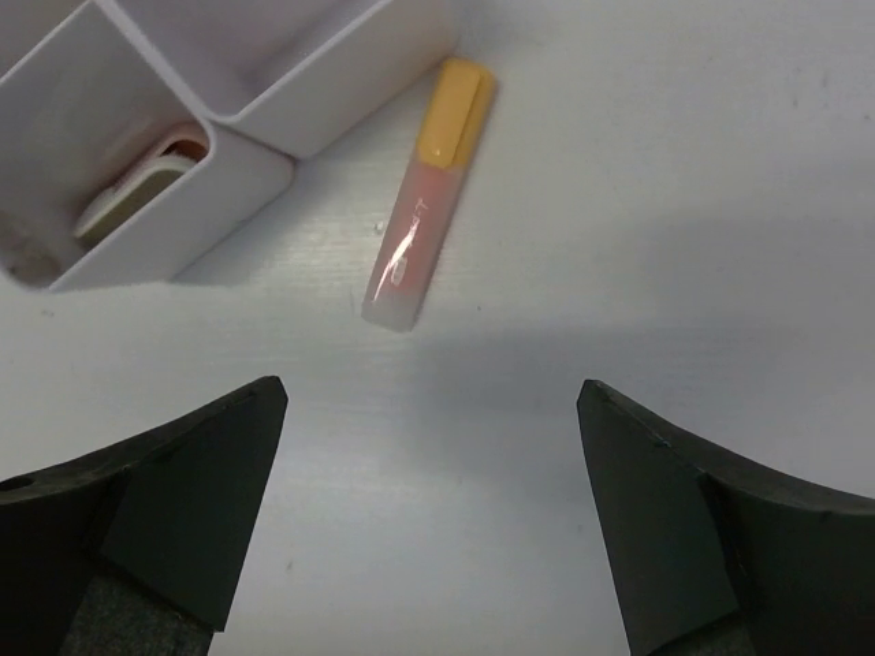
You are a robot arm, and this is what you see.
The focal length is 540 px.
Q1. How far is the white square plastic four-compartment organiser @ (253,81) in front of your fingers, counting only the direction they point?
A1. The white square plastic four-compartment organiser @ (253,81): 15 centimetres.

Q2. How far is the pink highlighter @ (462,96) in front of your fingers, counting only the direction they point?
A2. The pink highlighter @ (462,96): 13 centimetres.

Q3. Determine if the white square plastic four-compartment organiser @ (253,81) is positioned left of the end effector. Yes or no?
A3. Yes

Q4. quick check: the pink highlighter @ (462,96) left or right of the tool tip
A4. Right!

